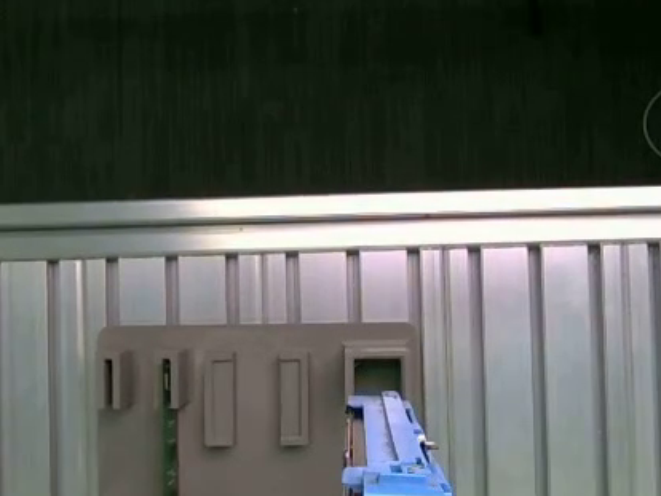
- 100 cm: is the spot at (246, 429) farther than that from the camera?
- No
